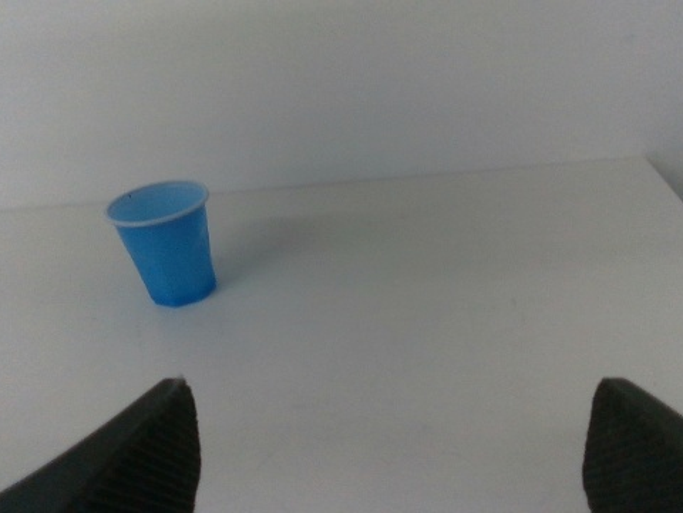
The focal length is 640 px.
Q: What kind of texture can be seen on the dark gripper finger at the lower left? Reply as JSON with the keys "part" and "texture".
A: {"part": "left gripper finger", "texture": "fine ridges"}
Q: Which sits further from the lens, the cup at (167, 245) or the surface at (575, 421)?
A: the cup at (167, 245)
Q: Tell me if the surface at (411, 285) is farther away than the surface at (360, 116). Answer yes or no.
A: no
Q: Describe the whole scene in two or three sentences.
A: A blue cup stands upright on a plain, pale surface, towards the left, with a light-coloured wall behind it. Two dark gripper fingers reach in from the bottom corners of the view. The rest of the surface is empty.
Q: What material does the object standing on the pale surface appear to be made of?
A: Thin plastic
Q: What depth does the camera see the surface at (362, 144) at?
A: roughly 628mm
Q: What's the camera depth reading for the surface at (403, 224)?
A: roughly 555mm
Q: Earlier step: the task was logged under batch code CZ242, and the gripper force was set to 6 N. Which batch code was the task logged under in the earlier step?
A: CZ242
